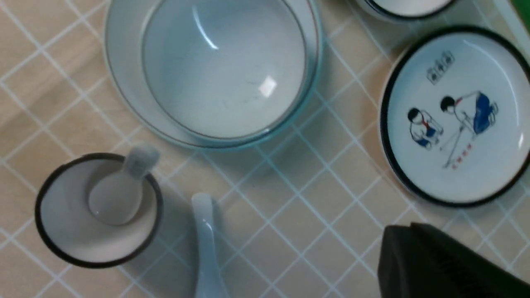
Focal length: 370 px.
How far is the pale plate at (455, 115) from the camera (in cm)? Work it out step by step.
True size ≈ 17.5 cm
Edge pixels: (455, 27), (455, 205)
Apparent size = 205 - 27 = 178 px
Depth = focal length × true size / apparent size = 370 × 17.5 / 178 = 36.4 cm
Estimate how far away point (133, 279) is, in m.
0.326
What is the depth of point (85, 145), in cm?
30.9
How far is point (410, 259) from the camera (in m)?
0.104
